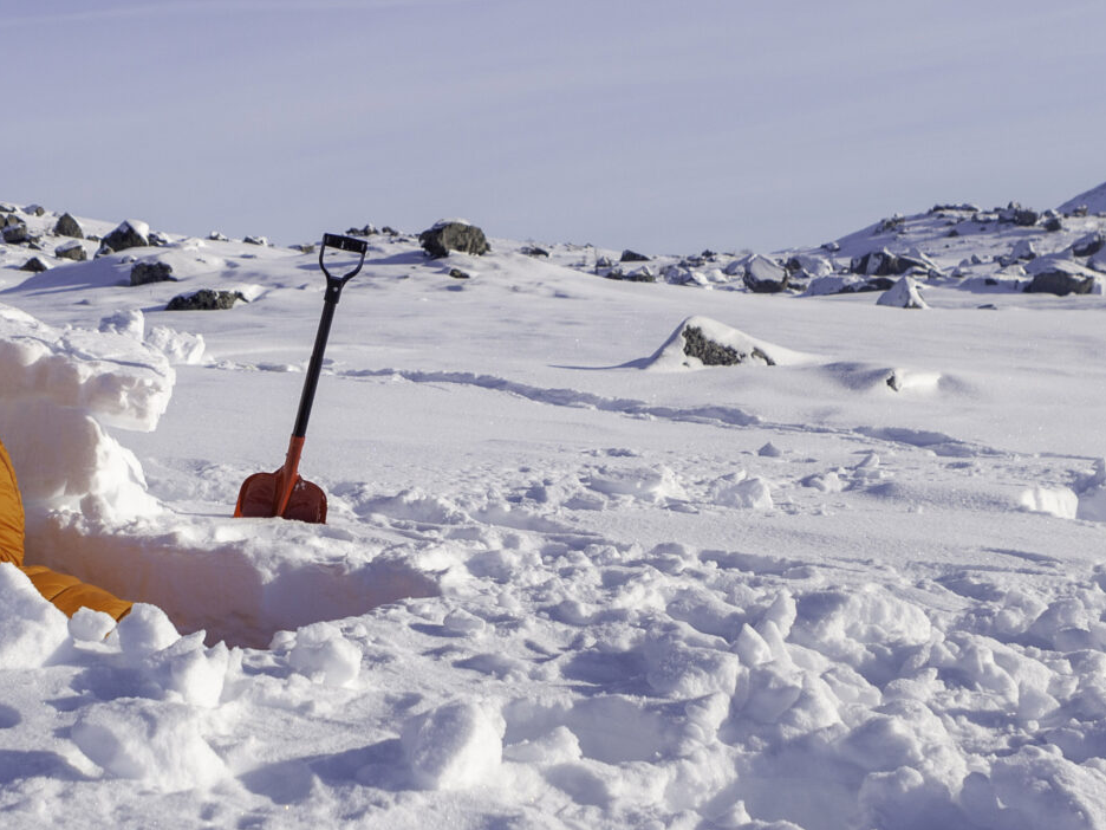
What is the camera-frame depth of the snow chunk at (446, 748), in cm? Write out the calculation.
Edge pixels: (401, 742), (503, 742)
Real size across the line of sight ≈ 13.5 cm
Size in the image = 503 - 401 = 102 px
Focal length ≈ 1470 px
Distance from the camera = focal length * real size / size in the image = 1470 * 13.5 / 102 = 194.6 cm
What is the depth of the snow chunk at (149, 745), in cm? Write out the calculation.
Edge pixels: (69, 731), (229, 771)
Real size across the line of sight ≈ 20.8 cm
Size in the image = sqrt((229 - 69)^2 + (771 - 731)^2) = 165 px
Distance from the camera = focal length * real size / size in the image = 1470 * 20.8 / 165 = 185.3 cm
